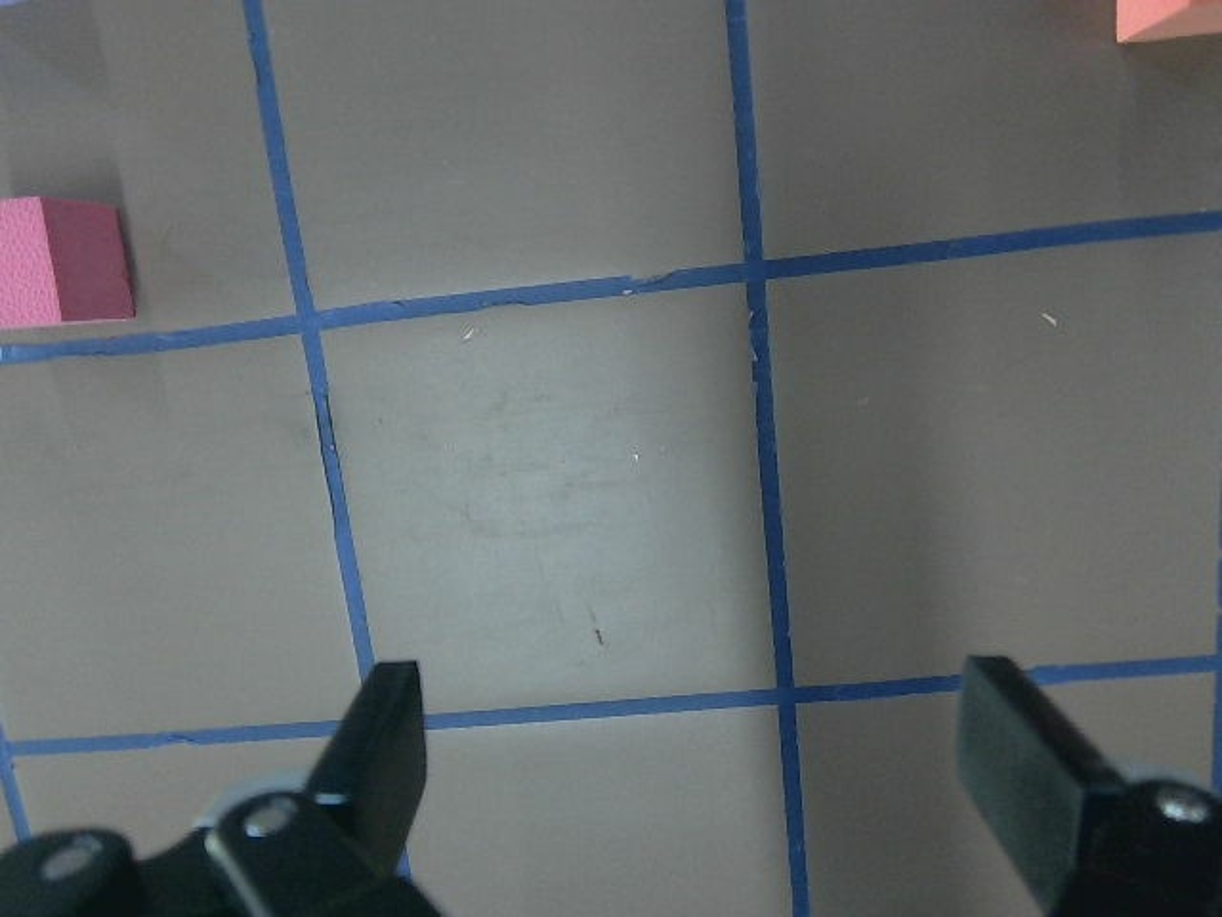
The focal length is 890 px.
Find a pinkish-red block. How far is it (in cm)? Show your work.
Location: (62, 247)
Edges: (66, 201), (66, 321)
Apparent size = 321 - 201 = 120 px
Real size ≈ 6.1 cm
Depth = focal length × real size / apparent size = 890 × 6.1 / 120 = 45.2 cm
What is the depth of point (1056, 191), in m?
0.45
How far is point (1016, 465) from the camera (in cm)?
47.6
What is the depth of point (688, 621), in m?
0.51
